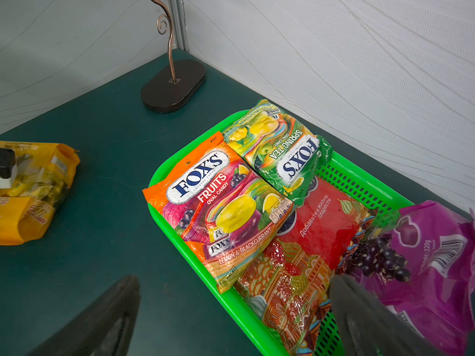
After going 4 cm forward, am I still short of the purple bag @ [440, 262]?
yes
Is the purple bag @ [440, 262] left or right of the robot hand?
right
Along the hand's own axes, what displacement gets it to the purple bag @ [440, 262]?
right by 19.8 cm; down by 6.7 cm; forward by 7.4 cm
